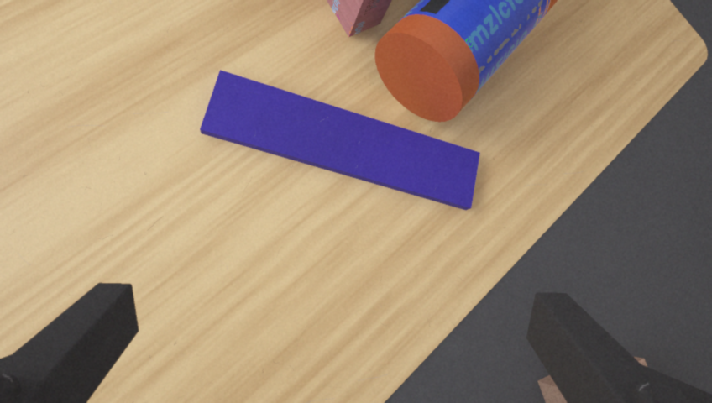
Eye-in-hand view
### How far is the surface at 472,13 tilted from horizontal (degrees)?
3 degrees.

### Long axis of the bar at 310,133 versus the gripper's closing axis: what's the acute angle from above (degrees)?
12 degrees.

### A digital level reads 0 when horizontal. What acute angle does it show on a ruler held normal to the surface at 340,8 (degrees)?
0 degrees.

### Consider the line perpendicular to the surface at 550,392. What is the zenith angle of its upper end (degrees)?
90 degrees.

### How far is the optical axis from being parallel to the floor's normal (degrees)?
18 degrees.

